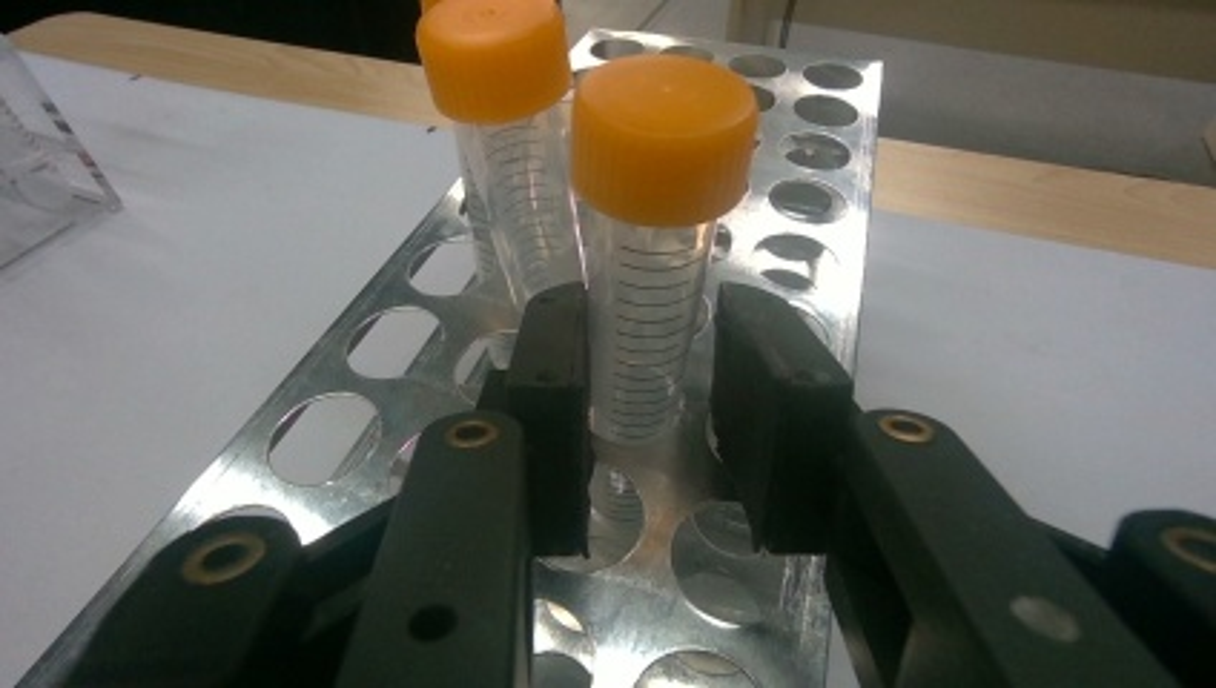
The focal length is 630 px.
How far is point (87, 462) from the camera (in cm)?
18.9
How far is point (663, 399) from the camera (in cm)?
9.0
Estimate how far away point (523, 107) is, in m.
0.088
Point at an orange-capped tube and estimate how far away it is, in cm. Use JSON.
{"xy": [663, 116], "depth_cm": 6.0}
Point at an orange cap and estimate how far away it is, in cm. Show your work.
Location: (491, 41)
Edge pixels: (423, 61), (566, 61)
Size in the image = 566 - 423 = 143 px
Actual size ≈ 2.0 cm
Distance = focal length · actual size / size in the image = 630 · 2.0 / 143 = 8.8 cm
